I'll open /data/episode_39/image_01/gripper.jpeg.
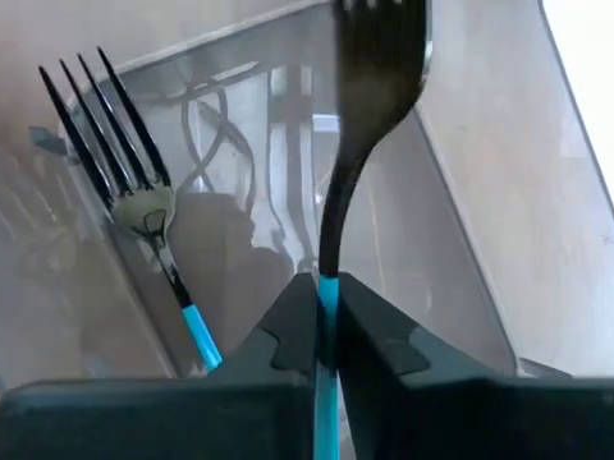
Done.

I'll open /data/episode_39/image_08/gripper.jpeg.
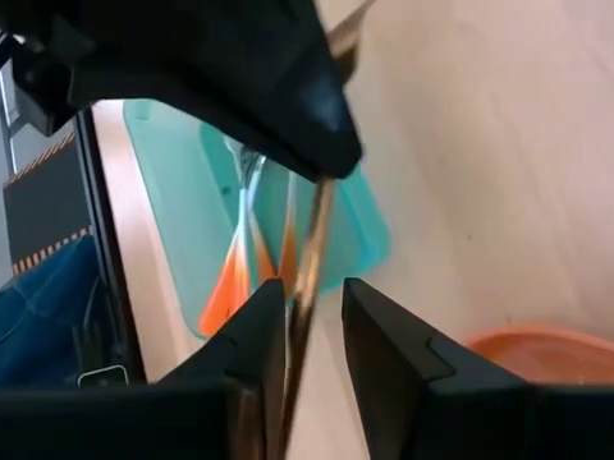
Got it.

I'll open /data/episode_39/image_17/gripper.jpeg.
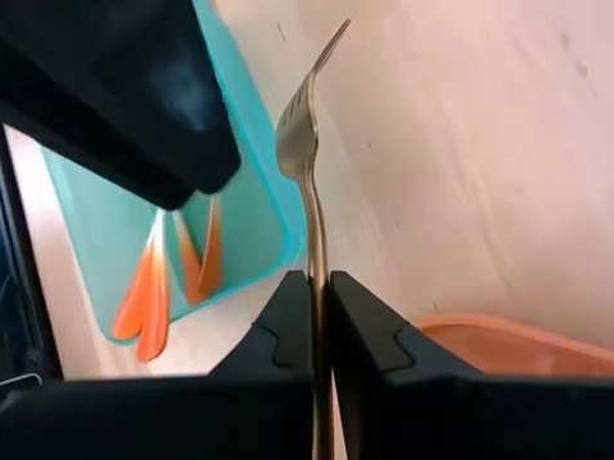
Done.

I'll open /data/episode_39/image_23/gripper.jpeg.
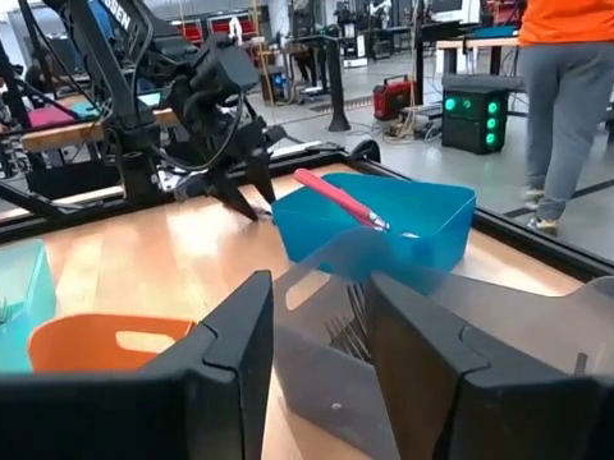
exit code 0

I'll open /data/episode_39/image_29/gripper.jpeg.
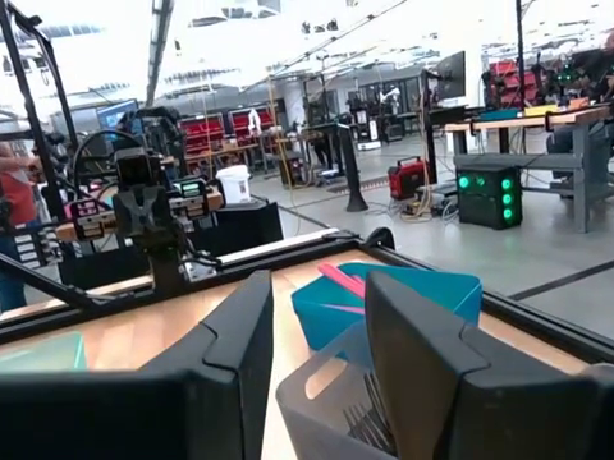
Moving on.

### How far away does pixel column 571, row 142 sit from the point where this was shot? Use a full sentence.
The depth of pixel column 571, row 142 is 129 in.

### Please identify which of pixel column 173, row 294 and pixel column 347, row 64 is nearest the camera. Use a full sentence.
Between pixel column 173, row 294 and pixel column 347, row 64, the one that comes first in depth is pixel column 173, row 294.

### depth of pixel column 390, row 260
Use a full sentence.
The z-distance from the camera to pixel column 390, row 260 is 28 in.

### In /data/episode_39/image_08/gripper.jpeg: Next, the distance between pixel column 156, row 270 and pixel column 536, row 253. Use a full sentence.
distance from pixel column 156, row 270 to pixel column 536, row 253 is roughly 11 in

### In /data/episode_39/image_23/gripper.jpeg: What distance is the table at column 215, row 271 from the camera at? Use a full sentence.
The scene depth at the table at column 215, row 271 is 19 in.

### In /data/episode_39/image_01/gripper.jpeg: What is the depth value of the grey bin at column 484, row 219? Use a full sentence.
The distance from the camera to the grey bin at column 484, row 219 is 7 in.

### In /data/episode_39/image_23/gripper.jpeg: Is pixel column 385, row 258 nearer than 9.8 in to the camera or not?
No

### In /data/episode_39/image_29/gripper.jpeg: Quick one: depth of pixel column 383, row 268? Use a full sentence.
Pixel column 383, row 268 lies at roughly 21 in from the camera.

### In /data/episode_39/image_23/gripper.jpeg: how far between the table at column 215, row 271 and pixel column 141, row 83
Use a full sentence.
In the real scene, the table at column 215, row 271 and pixel column 141, row 83 are separated by 14 in, point to point.

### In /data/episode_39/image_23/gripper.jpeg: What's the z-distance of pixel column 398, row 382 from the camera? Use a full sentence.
Pixel column 398, row 382 has a depth from the camera of 3 in.

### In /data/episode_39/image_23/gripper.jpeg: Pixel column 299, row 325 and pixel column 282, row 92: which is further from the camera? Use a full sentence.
Between pixel column 299, row 325 and pixel column 282, row 92, the one lying at greater depth is pixel column 282, row 92.

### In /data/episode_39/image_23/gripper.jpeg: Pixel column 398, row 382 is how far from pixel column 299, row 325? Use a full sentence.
As the crow flies, pixel column 299, row 325 to pixel column 398, row 382 is 9 in.

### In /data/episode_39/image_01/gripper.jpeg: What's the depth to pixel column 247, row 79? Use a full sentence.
From where the picture was taken, pixel column 247, row 79 is about 6 in away.

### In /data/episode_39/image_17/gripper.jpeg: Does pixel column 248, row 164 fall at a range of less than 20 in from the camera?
Yes

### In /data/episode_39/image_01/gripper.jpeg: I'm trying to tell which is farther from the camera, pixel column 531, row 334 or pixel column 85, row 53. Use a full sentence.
Comparing pixel column 85, row 53 and pixel column 531, row 334, the more distant object is pixel column 531, row 334.

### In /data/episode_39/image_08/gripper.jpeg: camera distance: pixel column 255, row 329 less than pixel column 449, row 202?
Yes

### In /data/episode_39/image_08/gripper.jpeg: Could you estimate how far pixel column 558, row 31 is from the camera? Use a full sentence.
The camera is separated from pixel column 558, row 31 by 9 in.

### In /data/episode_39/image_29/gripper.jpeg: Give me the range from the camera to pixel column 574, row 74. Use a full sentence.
The picture puts pixel column 574, row 74 at a depth of 137 in.

